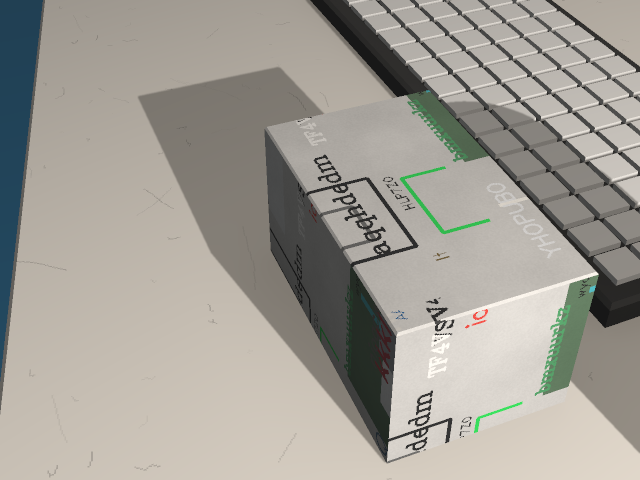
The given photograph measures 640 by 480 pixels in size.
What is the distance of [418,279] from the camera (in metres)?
0.300

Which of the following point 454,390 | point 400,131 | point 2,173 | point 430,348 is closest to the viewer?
point 430,348

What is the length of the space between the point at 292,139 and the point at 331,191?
0.119 ft

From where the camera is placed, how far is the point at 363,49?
0.532 m

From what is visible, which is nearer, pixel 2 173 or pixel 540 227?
pixel 540 227

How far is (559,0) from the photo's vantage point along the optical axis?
59.5 centimetres

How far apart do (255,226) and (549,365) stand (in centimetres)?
15.8

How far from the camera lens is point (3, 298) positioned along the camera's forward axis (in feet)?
5.371

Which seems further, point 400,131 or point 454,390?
point 400,131

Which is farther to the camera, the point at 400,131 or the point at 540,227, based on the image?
the point at 400,131

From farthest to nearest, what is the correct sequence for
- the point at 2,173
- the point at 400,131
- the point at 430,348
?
the point at 2,173 → the point at 400,131 → the point at 430,348

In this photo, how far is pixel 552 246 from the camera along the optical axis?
31.2 cm

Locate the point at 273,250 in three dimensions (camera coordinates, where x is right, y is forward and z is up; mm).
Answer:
(-21, 406, -5)

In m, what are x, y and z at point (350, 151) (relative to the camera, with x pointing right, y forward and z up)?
(0.012, 0.354, 0.034)

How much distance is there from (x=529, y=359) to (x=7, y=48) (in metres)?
2.232

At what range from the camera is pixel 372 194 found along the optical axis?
33.4 centimetres

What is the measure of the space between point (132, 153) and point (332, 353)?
175 mm

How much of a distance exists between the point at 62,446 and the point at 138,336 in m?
0.058

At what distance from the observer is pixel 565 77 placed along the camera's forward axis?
1.612 ft

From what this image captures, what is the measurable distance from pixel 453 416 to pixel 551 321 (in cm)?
4.9

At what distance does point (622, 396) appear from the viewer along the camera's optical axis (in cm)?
34.9

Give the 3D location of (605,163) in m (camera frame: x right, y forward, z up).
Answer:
(0.135, 0.433, 0.036)

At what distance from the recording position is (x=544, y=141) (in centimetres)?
44.7
